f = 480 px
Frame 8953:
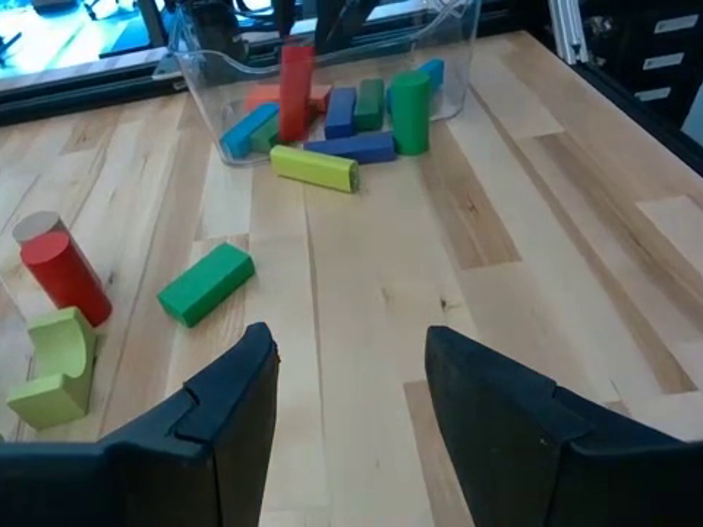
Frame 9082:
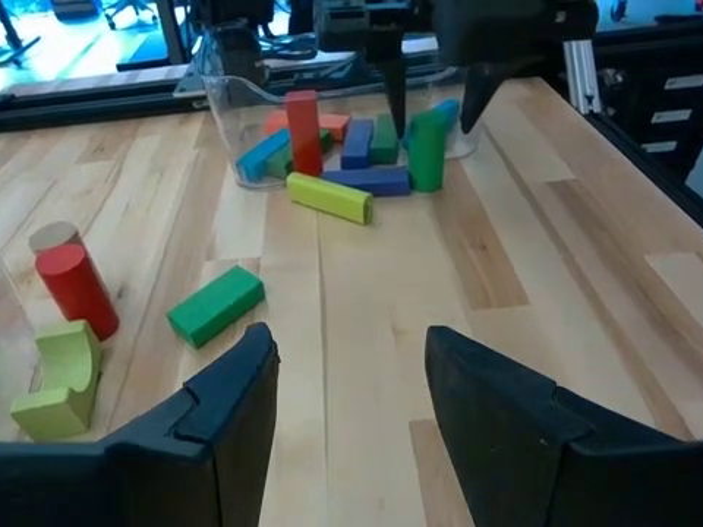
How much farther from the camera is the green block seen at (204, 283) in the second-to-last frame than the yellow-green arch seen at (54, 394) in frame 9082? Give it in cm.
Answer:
5.8 cm
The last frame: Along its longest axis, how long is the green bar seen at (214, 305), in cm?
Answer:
about 6.4 cm
